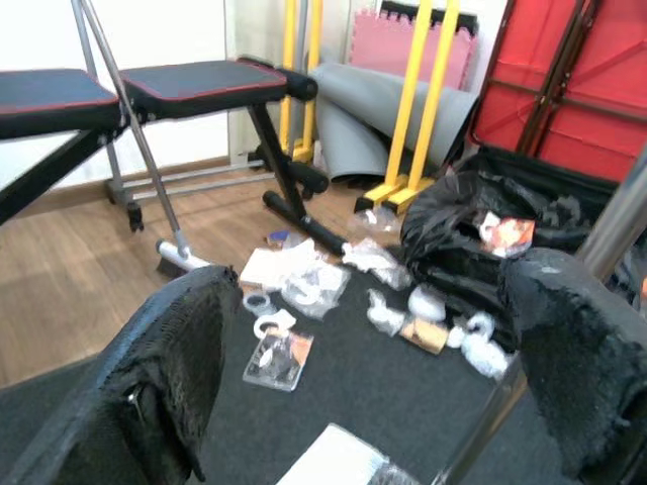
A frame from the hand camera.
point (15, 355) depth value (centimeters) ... 80.8
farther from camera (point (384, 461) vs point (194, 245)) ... point (194, 245)
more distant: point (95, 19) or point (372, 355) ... point (372, 355)
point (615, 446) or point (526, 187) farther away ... point (526, 187)
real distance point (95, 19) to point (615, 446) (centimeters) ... 87.0
